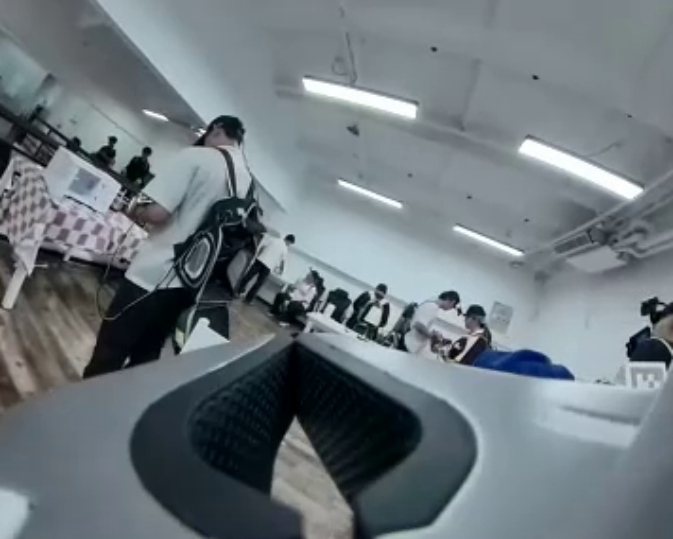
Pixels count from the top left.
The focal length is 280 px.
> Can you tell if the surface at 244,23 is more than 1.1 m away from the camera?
Yes.
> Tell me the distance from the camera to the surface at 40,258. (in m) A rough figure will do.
The camera is 1.7 m from the surface at 40,258.
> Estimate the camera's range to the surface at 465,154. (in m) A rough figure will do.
That's 3.6 m.
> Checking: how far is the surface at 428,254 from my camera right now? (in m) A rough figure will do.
About 5.8 m.
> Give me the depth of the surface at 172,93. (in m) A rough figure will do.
Depth: 2.4 m.
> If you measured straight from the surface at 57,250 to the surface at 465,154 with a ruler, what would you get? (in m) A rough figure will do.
Looks like 5.0 m.
